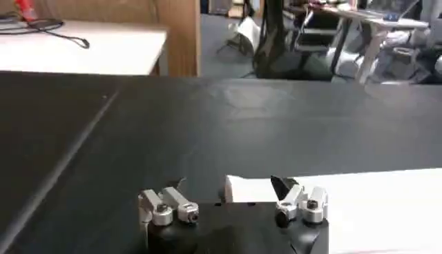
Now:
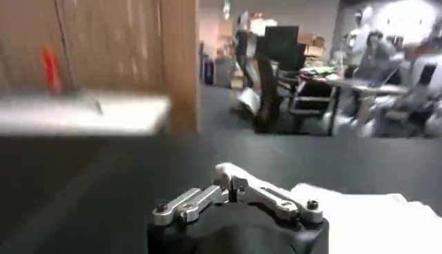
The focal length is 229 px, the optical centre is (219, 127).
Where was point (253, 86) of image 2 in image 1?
[254, 15]
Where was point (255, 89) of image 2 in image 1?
[256, 19]
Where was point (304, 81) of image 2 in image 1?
[311, 11]
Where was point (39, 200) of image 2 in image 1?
[37, 160]
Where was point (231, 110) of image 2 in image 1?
[228, 43]
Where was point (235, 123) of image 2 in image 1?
[233, 58]
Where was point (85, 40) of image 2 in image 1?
out of view
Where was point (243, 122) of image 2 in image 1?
[242, 58]
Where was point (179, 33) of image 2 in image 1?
out of view
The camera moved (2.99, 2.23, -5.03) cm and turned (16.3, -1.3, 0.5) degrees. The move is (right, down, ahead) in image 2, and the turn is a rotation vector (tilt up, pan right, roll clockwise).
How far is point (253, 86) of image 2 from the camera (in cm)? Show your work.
In image 1: (254, 15)
Lens distortion: small
Corrected for the turn = (254, 15) rotated by (-16.3, 1.3, -0.5) degrees = (255, 87)
Parallax in x = 255 − 253 = 2 px, too small to triangulate
Depth ≈ 366.1 cm
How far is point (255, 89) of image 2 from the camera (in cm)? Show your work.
In image 1: (256, 19)
Lens distortion: small
Corrected for the turn = (256, 19) rotated by (-16.3, 1.3, -0.5) degrees = (257, 90)
Parallax in x = 257 − 255 = 2 px, too small to triangulate
Depth ≈ 366.7 cm
